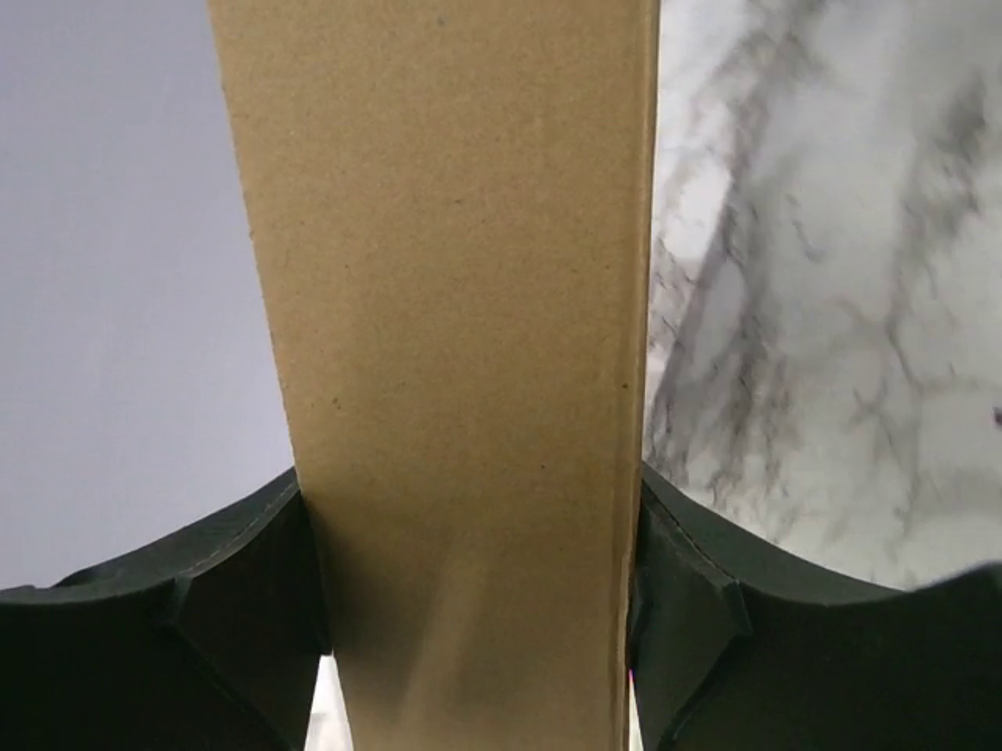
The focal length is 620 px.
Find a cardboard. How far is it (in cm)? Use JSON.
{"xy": [443, 155], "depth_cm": 8.7}
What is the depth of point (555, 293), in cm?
9.2
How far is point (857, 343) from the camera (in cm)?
31.9
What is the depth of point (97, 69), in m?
0.476
